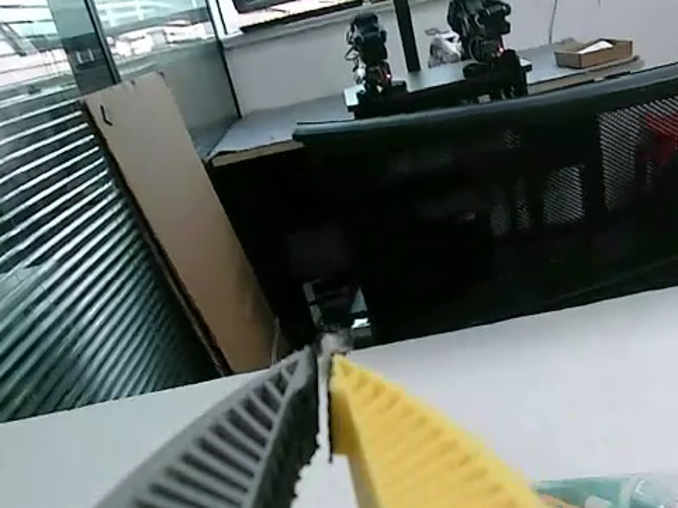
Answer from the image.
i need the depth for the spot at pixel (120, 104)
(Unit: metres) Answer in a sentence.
That's 1.051 metres.
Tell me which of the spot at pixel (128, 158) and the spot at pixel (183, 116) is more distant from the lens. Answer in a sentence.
The farther one is the spot at pixel (183, 116).
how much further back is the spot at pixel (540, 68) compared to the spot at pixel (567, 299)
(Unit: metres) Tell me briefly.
0.797 metres, approximately.
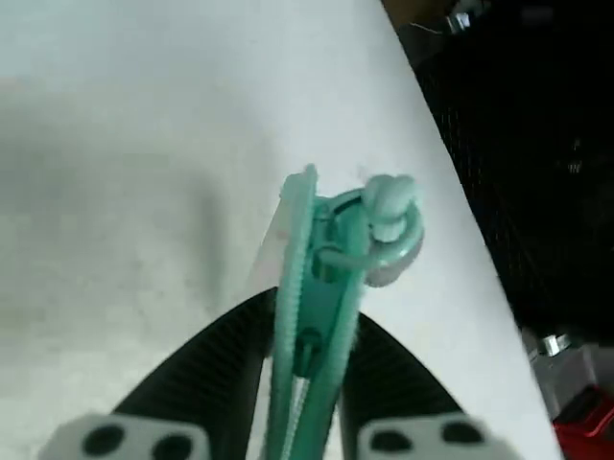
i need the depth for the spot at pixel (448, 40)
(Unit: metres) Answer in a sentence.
That's 0.560 metres.
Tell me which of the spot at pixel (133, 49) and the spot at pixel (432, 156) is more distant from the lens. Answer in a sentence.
The farther one is the spot at pixel (432, 156).
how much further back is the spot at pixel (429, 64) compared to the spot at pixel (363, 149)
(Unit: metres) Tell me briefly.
0.187 metres, approximately.
